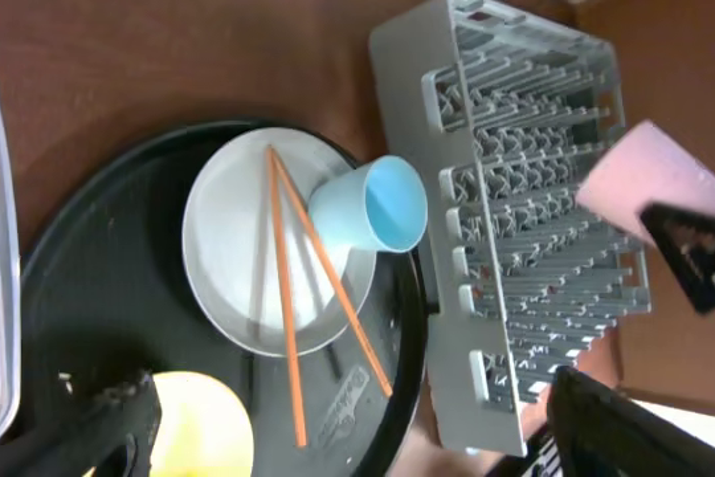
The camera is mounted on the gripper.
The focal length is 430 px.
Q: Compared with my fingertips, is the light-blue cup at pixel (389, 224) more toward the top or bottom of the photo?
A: top
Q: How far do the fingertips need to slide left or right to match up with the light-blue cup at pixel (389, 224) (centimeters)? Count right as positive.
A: +3
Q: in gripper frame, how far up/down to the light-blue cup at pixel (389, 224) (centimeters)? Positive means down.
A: +8
